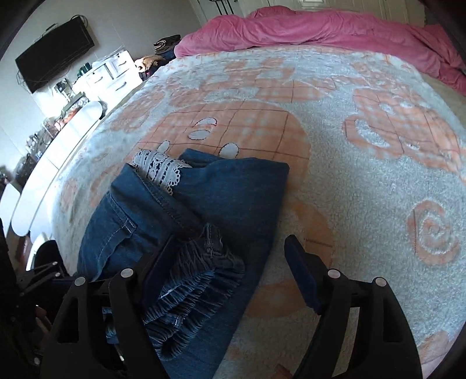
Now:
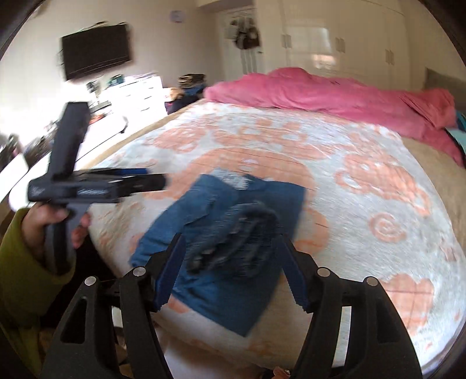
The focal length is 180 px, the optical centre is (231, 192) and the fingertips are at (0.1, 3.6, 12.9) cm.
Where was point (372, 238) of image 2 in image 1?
[412, 262]
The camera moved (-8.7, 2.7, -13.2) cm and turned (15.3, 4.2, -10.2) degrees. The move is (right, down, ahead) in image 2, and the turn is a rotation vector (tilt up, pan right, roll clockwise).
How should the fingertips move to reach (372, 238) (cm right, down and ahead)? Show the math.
Same point in image 1: (412, 262)
Lens distortion: too large to triangulate
Depth by eye ≈ 19.3 cm
Right of the camera ≈ 20.3 cm
Down from the camera ≈ 6.6 cm
From the fingertips = (right, down, depth) − fingertips = (20.3, 6.6, 19.3) − (0.1, 3.6, 12.9) = (20.2, 3.0, 6.4) cm
If I closed now, would that point be between the fingertips? no
